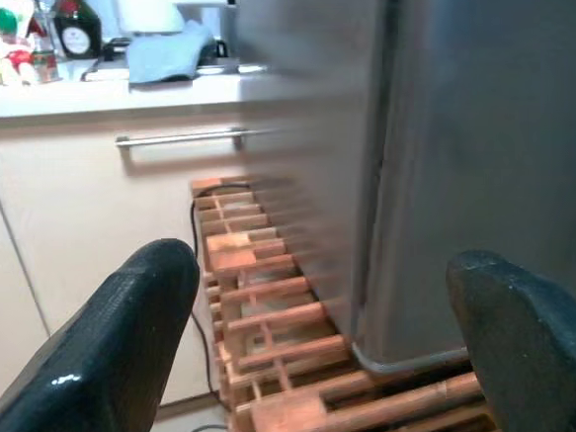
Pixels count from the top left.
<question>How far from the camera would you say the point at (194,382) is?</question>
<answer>86.6 cm.</answer>
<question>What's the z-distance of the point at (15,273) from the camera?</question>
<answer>63.5 cm.</answer>
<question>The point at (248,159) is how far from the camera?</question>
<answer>62.3 cm.</answer>
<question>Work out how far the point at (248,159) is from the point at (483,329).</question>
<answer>55.9 cm.</answer>
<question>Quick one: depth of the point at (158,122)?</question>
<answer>58.6 cm.</answer>
